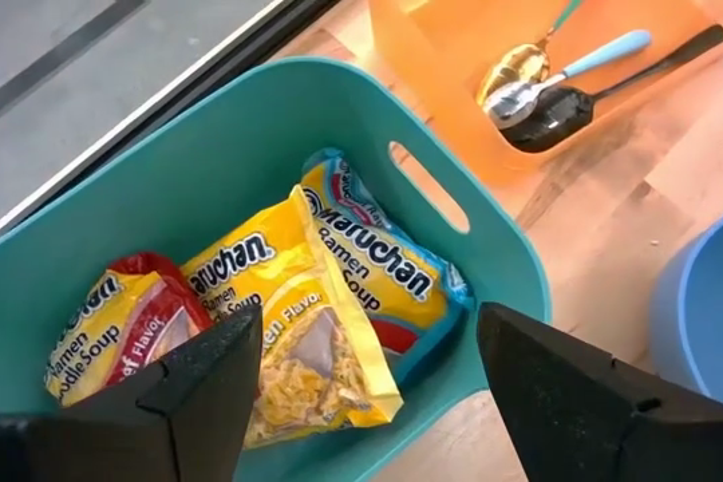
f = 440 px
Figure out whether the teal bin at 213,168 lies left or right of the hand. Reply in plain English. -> Relative to the end effector, the teal bin at 213,168 falls on the left.
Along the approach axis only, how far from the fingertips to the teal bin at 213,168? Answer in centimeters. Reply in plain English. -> Depth-wise, along the approach, the teal bin at 213,168 lies in front of the fingers by 14.0 cm.
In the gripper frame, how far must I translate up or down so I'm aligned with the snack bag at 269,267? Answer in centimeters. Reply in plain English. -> For the arm to point straight at the snack bag at 269,267, its up/down shift in the end effector's frame is 2.9 cm down.
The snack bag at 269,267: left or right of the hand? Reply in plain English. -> Relative to the gripper, the snack bag at 269,267 is on the left.
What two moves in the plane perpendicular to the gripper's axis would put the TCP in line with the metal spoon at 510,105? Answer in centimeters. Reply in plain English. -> To center the metal spoon at 510,105 on the tool axis, the gripper moves 12.0 cm right and 4.4 cm up.
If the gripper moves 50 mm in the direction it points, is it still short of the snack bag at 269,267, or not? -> Yes
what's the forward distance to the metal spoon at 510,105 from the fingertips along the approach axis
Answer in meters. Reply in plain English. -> Moving straight along its axis, the tool tip reaches the level of the metal spoon at 510,105 after 0.235 m.
